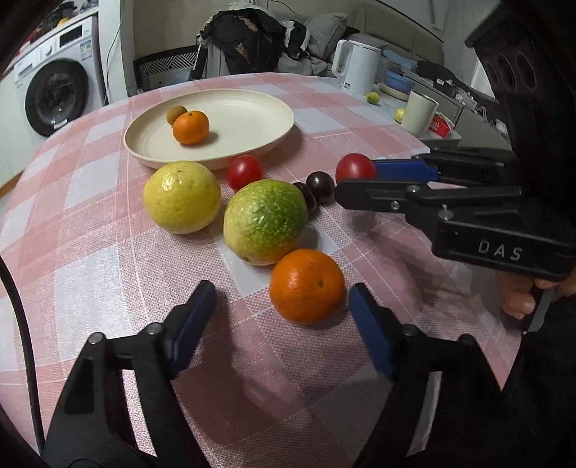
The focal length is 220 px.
Work out how far the yellow fruit is from the camera's viewpoint.
11.7 centimeters
gripper aperture needed for the loose mandarin?
3.9 centimeters
the red tomato vs the cream plate, which is further away
The cream plate
